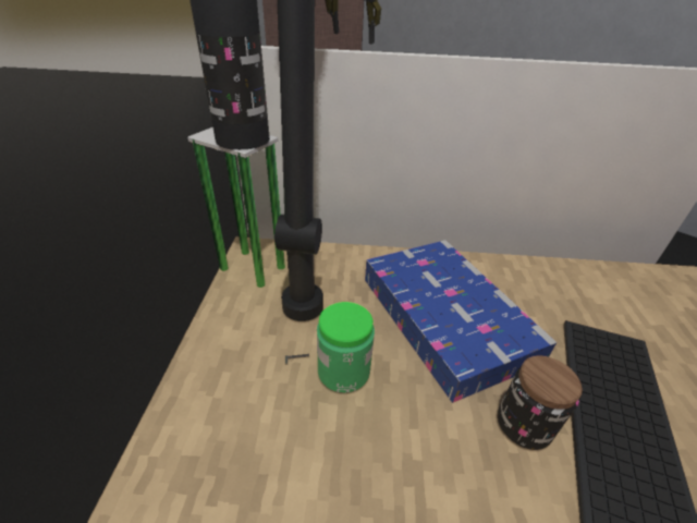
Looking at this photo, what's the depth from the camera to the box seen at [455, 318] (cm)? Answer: About 65.1 centimeters.
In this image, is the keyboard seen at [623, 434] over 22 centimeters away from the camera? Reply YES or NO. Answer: YES.
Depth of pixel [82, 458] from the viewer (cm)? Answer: About 113.4 centimeters.
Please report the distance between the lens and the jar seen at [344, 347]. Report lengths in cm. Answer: About 53.0 centimeters.
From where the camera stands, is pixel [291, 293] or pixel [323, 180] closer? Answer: Pixel [291, 293].
